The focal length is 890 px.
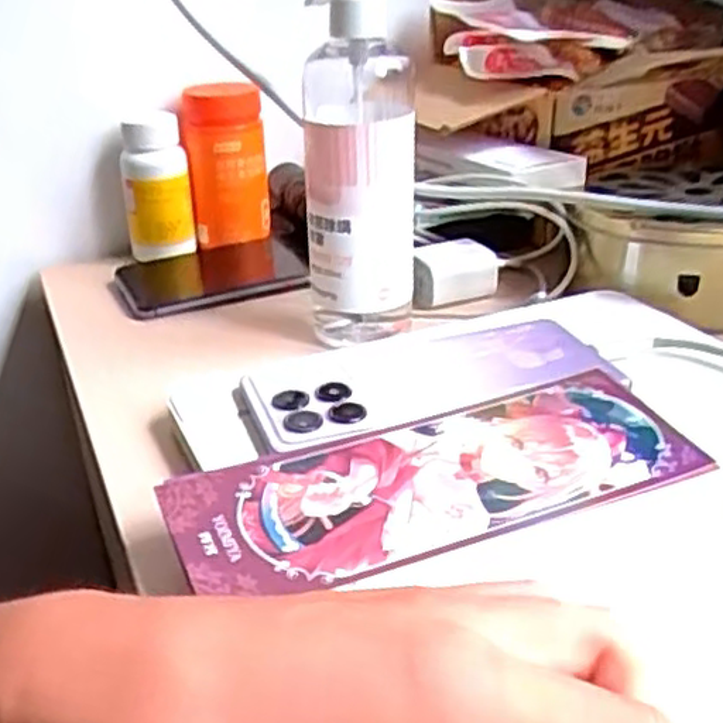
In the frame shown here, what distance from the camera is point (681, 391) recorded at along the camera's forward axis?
1.322 ft

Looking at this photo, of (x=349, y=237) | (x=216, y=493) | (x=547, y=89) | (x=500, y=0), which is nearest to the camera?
(x=216, y=493)

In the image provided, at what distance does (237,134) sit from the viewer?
57.4cm

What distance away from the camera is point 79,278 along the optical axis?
1.897ft

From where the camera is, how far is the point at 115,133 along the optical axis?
57.5 cm

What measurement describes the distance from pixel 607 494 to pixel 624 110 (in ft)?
1.067

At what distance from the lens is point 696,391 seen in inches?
15.76

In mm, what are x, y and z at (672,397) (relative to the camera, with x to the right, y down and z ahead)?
(137, 16, 403)

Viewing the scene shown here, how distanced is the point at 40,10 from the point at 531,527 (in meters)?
0.390

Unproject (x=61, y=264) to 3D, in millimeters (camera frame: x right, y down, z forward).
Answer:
(-201, -65, 586)

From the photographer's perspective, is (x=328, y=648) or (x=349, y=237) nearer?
(x=328, y=648)

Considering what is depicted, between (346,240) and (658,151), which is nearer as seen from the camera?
(346,240)

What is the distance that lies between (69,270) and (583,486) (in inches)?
15.50

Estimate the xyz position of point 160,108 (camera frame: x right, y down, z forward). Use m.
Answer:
(-0.134, -0.168, 0.592)

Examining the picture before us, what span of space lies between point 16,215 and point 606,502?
1.445 ft

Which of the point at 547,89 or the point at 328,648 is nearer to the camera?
the point at 328,648

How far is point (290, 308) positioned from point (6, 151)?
0.212 m

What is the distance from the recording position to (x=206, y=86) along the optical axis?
1.891 ft

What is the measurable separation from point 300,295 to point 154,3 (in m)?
0.182

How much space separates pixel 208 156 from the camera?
0.573 metres

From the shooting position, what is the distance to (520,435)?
0.345 m

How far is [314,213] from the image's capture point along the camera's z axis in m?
0.448

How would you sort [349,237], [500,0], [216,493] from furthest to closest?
[500,0] → [349,237] → [216,493]
